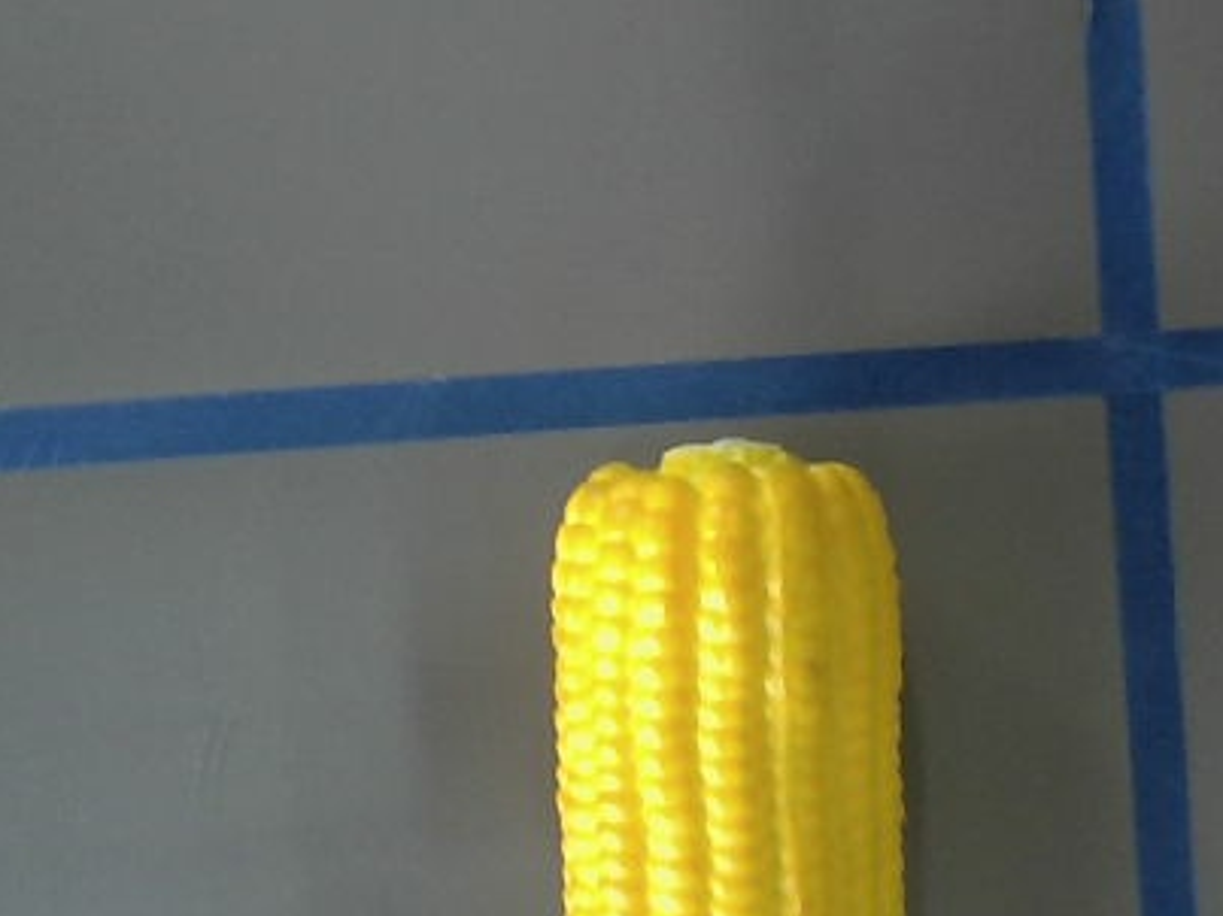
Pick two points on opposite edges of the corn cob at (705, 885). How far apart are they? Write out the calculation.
Physical size ~ 5.0 cm
Endpoints: (562, 885), (902, 885)
Size in pixels = 902 - 562 = 340 px
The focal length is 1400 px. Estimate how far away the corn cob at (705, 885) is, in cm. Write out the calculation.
Depth = focal length * physical size / size in pixels = 1400 * 5.0 / 340 = 20.6 cm
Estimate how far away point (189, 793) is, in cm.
22.8
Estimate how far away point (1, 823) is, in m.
0.23
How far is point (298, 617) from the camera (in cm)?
22.8
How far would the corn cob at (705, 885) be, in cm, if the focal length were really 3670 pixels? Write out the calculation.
Depth = focal length * physical size / size in pixels = 3670 * 5.0 / 340 = 54.0 cm
